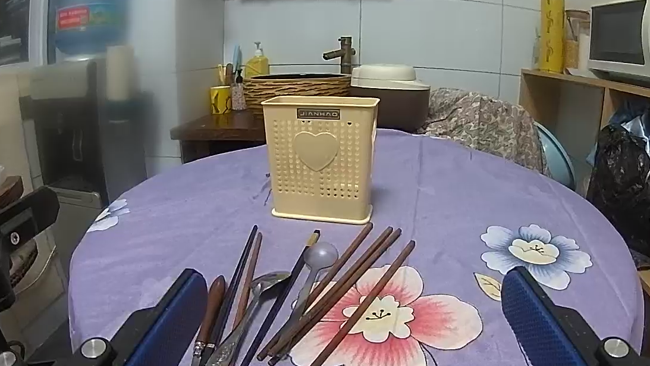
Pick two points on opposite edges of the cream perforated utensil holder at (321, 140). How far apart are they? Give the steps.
True size ≈ 13.1 cm
Edge pixels: (269, 157), (372, 160)
Apparent size = sqrt((372 - 269)^2 + (160 - 157)^2) = 103 px
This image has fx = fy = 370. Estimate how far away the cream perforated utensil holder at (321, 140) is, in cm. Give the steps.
Depth = focal length * true size / apparent size = 370 * 13.1 / 103 = 47.1 cm
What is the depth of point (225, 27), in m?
1.428
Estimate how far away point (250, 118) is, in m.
1.204
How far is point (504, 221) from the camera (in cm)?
46.4
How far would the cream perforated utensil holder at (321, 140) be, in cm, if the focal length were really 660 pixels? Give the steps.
Depth = focal length * true size / apparent size = 660 * 13.1 / 103 = 83.9 cm
